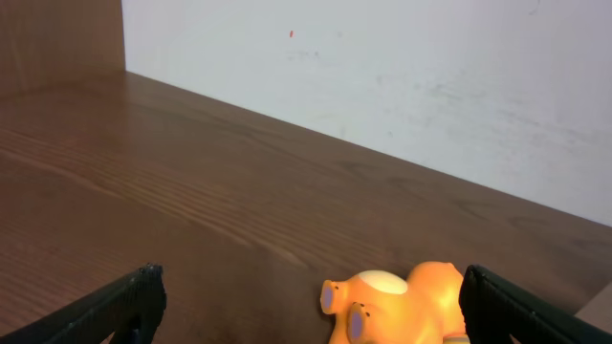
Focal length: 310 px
Which way should you move, and how far in each direction, so you point directly at the toy at (389, 310) in inches? Round it.
right 2, down 4

What is the depth gap between the gripper fingertips and the toy at (389, 310), along the approach direction only in inches? Round it. Just the number.
3

